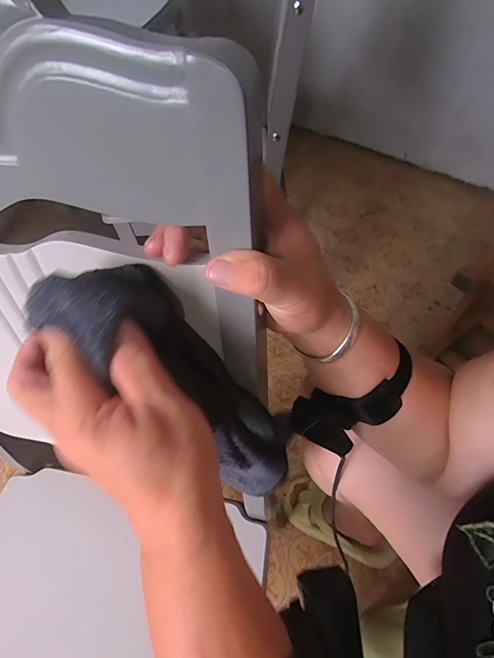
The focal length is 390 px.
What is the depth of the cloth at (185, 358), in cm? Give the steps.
Endpoints: (34, 283), (284, 480)
True size ≈ 22.8 cm
Size in pixels = √((284 - 34)² + (480 - 283)²) = 318 px
Depth = focal length × true size / size in pixels = 390 × 22.8 / 318 = 28.0 cm
